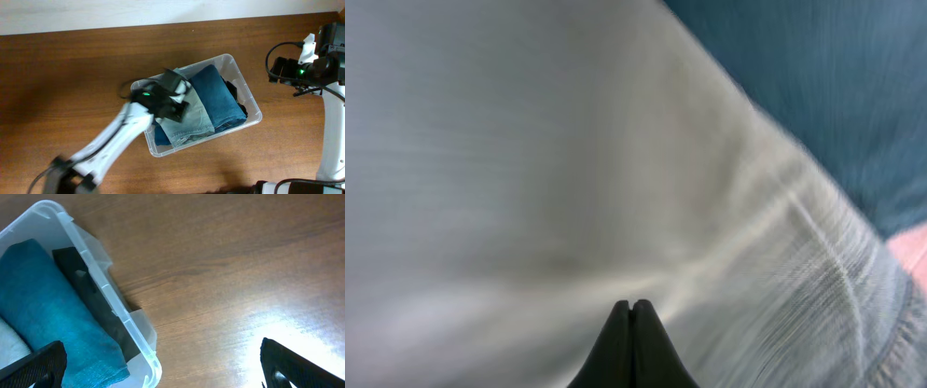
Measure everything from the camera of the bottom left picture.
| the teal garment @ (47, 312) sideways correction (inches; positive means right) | -5.7 |
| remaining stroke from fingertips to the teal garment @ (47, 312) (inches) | 5.3 |
